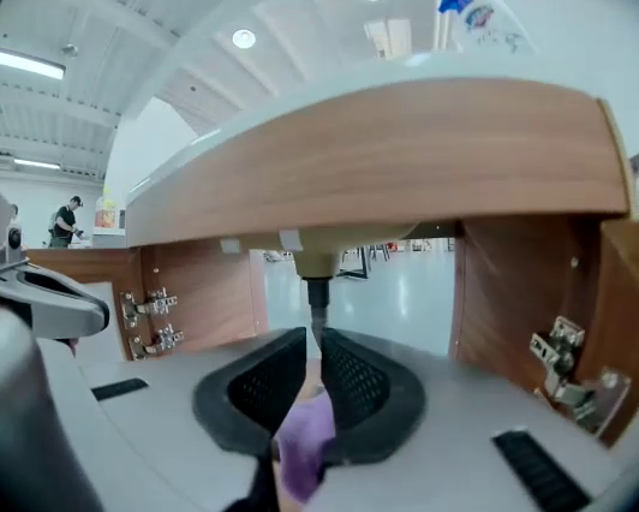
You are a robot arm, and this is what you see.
Is a drain pipe visible? Return a boolean.

True

